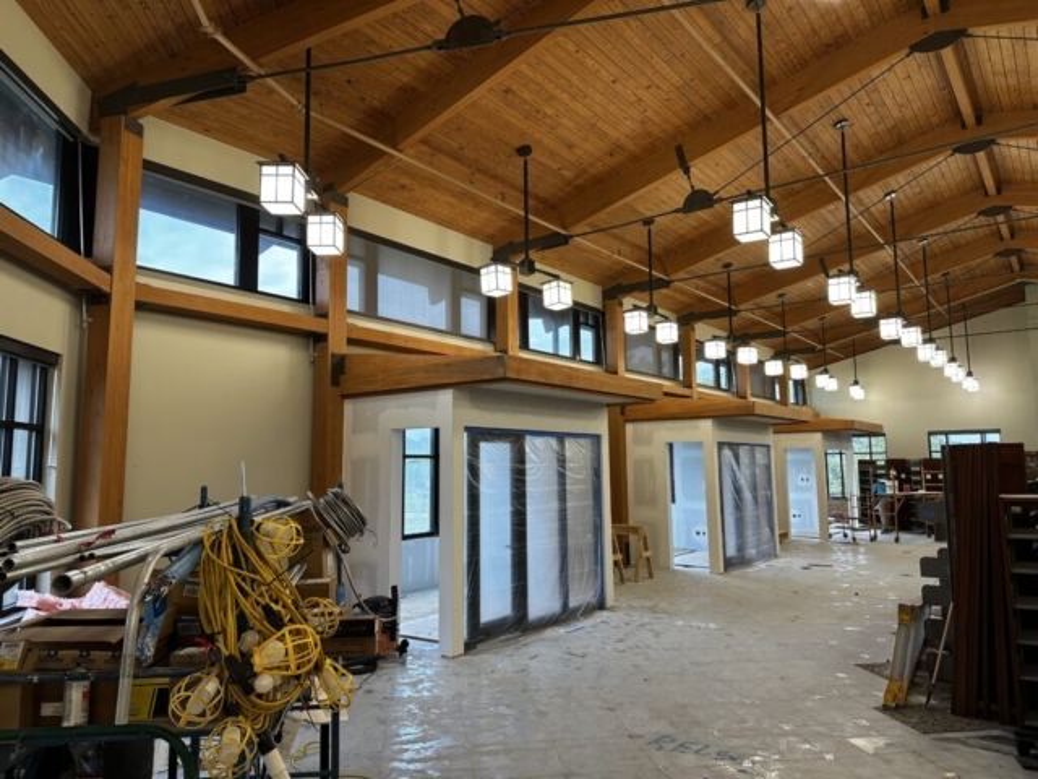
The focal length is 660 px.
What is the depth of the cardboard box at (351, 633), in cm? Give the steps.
Endpoints: (323, 640), (378, 640)
Real size ~ 24.3 cm
Size in pixels = 378 - 323 = 55 px
Distance from the camera = focal length * real size / size in pixels = 660 * 24.3 / 55 = 291.6 cm
